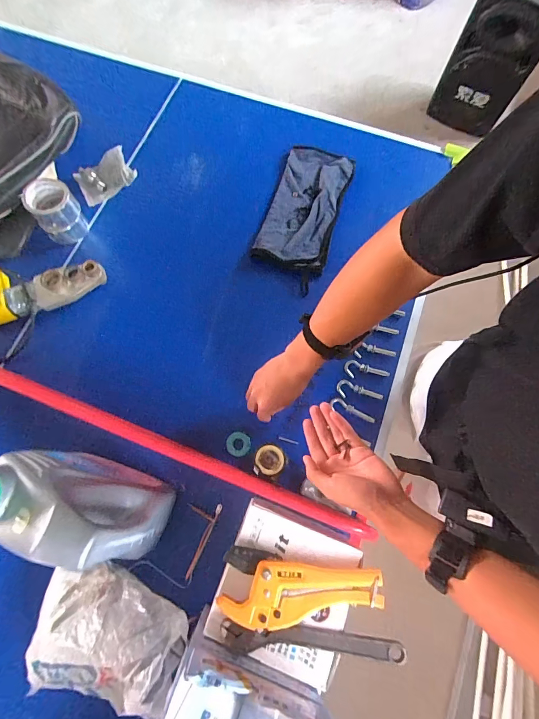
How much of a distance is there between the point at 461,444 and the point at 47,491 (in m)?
0.50

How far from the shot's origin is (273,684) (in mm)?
418

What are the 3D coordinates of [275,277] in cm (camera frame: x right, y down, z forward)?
(1.3, -17.8, 76.3)

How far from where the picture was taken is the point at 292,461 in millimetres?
623

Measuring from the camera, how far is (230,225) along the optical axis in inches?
33.56

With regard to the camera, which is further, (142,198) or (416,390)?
(142,198)

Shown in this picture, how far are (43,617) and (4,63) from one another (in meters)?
1.12

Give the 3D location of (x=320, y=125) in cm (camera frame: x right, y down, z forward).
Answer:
(12.2, -56.4, 84.8)

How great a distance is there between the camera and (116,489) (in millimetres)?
474

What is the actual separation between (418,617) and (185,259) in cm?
145.3

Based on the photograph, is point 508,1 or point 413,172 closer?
point 413,172

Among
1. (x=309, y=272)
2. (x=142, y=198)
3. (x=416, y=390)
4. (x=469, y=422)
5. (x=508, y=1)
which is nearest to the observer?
(x=469, y=422)

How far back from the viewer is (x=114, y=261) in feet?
2.65

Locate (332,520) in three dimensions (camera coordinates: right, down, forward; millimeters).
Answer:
(87, 223, 488)

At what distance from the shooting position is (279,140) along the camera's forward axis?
824mm

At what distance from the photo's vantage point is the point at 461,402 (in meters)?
0.47

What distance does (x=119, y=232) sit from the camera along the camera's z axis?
813 millimetres

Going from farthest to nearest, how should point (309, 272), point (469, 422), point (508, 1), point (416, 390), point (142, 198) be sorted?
1. point (508, 1)
2. point (142, 198)
3. point (309, 272)
4. point (416, 390)
5. point (469, 422)

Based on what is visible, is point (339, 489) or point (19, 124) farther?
point (19, 124)

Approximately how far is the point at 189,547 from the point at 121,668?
192mm

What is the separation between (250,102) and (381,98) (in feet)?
4.10

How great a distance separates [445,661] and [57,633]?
1306 mm

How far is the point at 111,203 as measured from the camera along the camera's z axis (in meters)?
0.80
